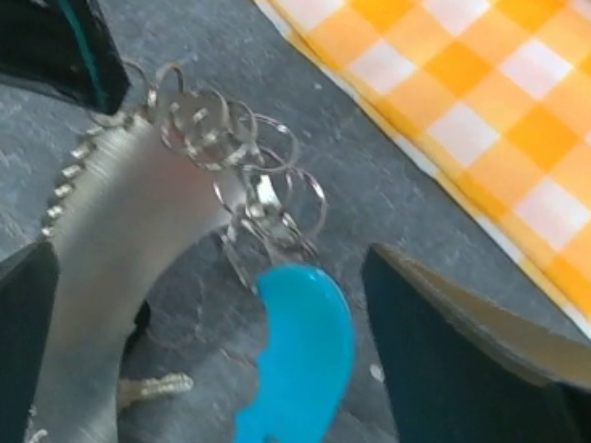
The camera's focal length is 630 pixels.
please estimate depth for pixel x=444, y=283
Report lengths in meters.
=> 0.124 m or so.
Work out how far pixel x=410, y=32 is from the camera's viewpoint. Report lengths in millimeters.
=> Roughly 311 mm.
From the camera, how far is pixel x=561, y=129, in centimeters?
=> I'd estimate 29.9 cm.
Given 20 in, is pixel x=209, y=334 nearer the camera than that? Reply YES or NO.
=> YES
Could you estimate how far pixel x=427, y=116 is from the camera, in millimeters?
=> 297 mm.
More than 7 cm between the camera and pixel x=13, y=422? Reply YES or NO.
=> YES
